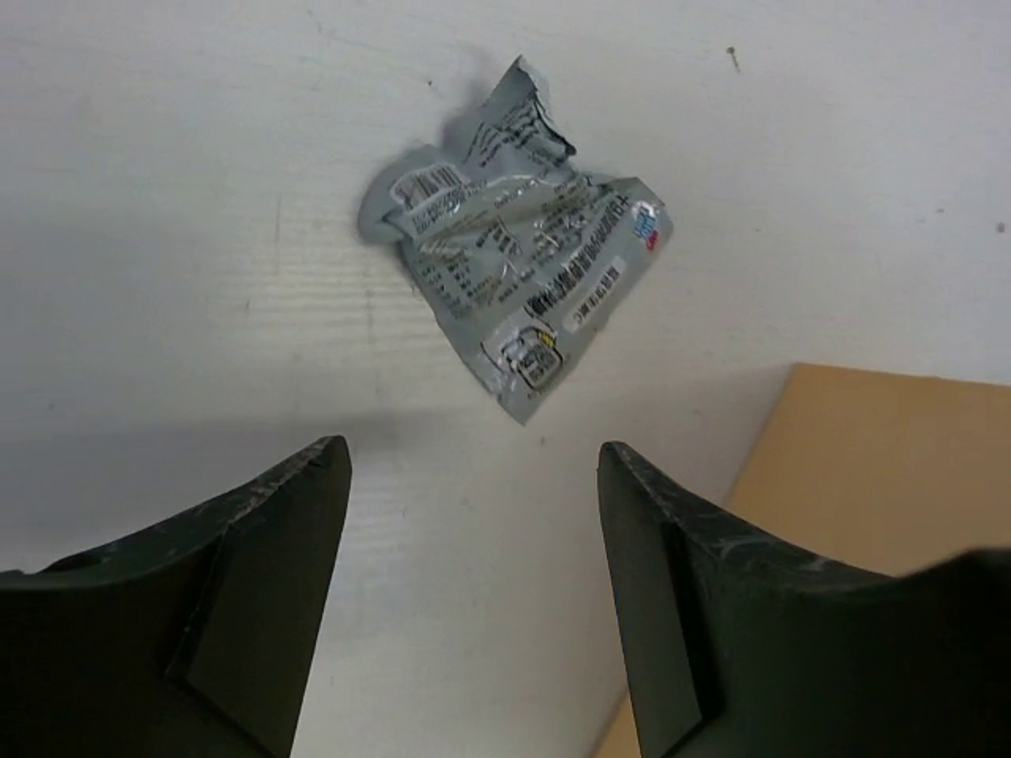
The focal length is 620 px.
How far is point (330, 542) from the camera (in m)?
0.134
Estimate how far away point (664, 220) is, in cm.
21.7
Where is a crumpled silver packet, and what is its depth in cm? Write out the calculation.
Location: (514, 261)
Opposite edges: (427, 146), (602, 326)
Size in the image = √((602 - 427)² + (326 - 146)²) = 251 px
True size ≈ 8.1 cm
Distance = focal length · true size / size in the image = 620 · 8.1 / 251 = 20.0 cm
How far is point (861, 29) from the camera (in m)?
0.261
